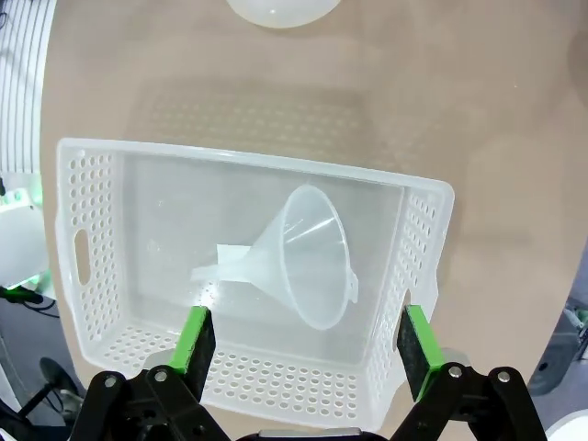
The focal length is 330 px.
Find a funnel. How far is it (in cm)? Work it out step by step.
Position in the image: (308, 257)
Edge pixels: (259, 236), (325, 329)
Span in pixels = √((325 - 259)² + (329 - 236)²) = 114 px
Physical span ≈ 10.6 cm
Distance = focal length × physical span / span in pixels = 330 × 10.6 / 114 = 30.7 cm
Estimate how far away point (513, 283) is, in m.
0.266
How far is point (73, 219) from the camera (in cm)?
23.6
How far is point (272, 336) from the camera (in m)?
0.313
